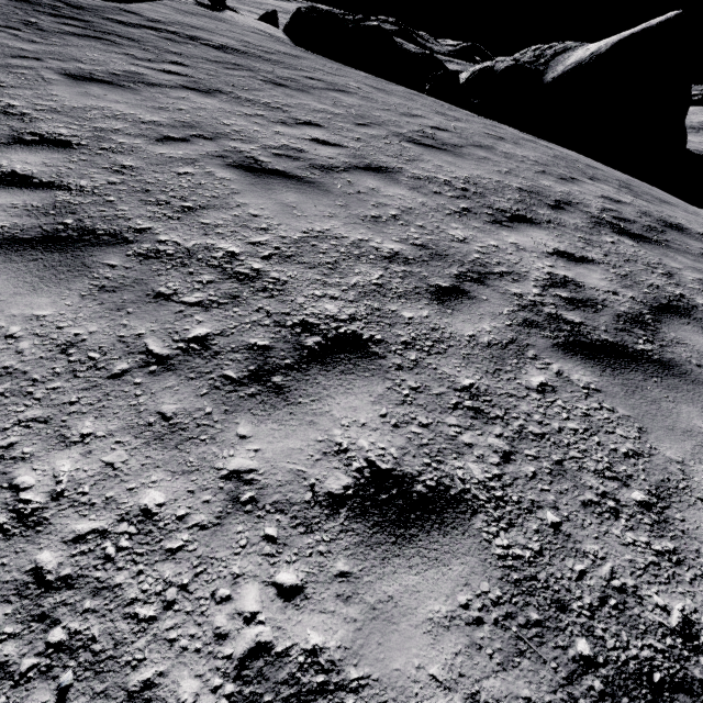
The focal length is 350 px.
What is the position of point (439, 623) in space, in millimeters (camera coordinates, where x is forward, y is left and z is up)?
(1360, -342, -1052)

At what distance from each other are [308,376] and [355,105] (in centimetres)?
863

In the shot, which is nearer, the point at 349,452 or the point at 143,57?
the point at 349,452

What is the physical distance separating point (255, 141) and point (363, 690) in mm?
5916

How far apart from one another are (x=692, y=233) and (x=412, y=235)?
252 inches

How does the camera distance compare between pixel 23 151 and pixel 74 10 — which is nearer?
pixel 23 151

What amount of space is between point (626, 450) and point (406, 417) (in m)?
1.42

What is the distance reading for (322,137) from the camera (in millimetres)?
5922

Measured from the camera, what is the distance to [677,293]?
420 centimetres

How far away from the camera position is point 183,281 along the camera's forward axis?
2.54 meters

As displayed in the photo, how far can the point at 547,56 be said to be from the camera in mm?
19203

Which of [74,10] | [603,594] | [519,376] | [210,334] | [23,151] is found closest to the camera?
[603,594]

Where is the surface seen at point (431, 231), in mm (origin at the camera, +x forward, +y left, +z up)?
(4023, -912, 1377)

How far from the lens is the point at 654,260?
16.2ft

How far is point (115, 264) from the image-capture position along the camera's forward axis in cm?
254

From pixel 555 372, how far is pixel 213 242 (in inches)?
115

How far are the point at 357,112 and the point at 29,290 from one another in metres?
7.88

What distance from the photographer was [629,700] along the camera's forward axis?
4.27 ft

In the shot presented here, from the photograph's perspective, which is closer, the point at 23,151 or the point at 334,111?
the point at 23,151

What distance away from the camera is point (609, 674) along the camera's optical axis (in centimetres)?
134

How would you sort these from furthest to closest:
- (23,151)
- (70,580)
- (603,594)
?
1. (23,151)
2. (603,594)
3. (70,580)

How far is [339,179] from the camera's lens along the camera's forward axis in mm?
4645

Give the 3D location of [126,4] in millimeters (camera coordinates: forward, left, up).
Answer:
(12367, 7903, 12193)
